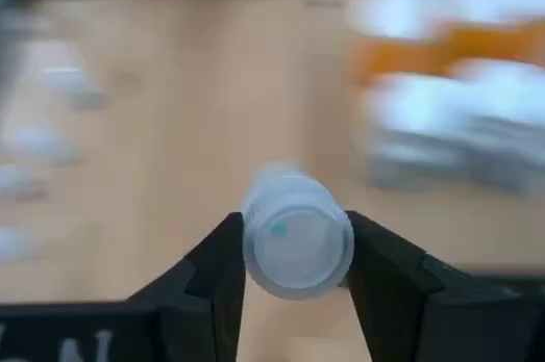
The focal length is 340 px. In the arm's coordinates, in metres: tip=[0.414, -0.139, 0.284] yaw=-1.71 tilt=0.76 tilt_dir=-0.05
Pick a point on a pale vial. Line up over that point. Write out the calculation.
Pale vial: at (293, 243)
Where the gripper would land: (297, 232)
Gap right in the picture: about -0.002 m
Gap up in the picture: about -0.006 m
Picture right, in the arm's axes = (cos(yaw), sin(yaw)) = (cos(-1.71), sin(-1.71)) = (-0.139, -0.990)
Picture up, in the arm's axes = (-sin(yaw), cos(yaw)) = (0.990, -0.139)
Move = gap right * picture right + gap up * picture up = -0.002 * (-0.139, -0.990) + (-0.006) * (0.990, -0.139) = (-0.006, 0.003) m
Target = tip + move = (0.414, -0.139) + (-0.006, 0.003) = (0.408, -0.136) m
Distance to move = sqrt((-0.006)^2 + 0.003^2) = 0.007 m
Lined up already (within 0.02 m)? 0.007 < 0.02, so yes
